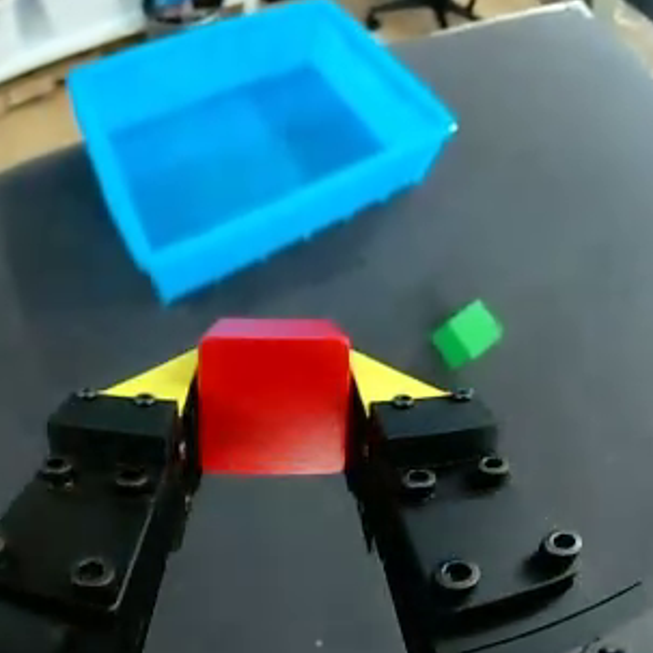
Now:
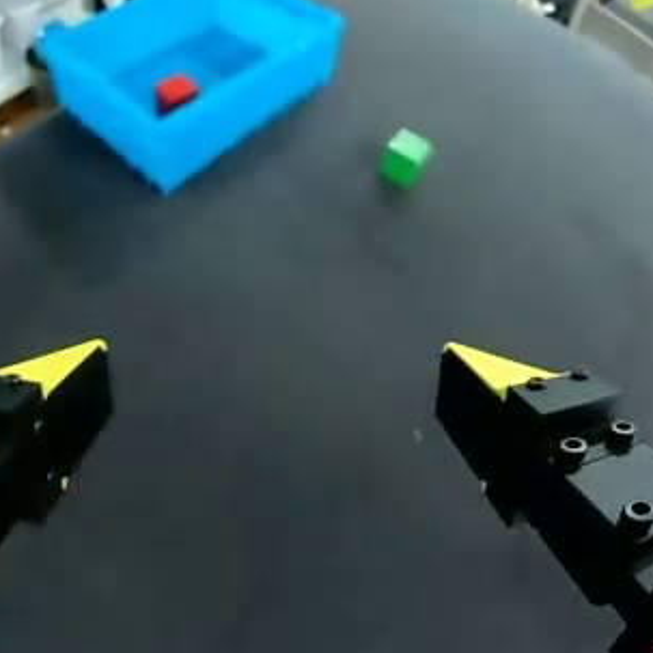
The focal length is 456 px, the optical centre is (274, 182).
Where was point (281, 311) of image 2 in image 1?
[238, 485]
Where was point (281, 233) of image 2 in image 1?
hidden
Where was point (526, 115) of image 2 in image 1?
[635, 279]
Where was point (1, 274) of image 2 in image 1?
out of view
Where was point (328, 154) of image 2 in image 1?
[378, 297]
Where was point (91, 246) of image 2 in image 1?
[71, 340]
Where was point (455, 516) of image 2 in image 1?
out of view
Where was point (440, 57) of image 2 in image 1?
[566, 170]
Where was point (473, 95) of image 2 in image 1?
[585, 239]
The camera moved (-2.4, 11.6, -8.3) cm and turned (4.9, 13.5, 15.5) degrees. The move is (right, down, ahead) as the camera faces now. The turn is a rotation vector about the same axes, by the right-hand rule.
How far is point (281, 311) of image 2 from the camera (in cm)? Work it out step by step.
Match in image 1: (238, 485)
Lens distortion: too large to triangulate
Depth by eye: about 28.2 cm
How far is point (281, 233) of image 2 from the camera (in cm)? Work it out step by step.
Match in image 1: hidden, so can't triangulate
Depth by eye: about 32.4 cm
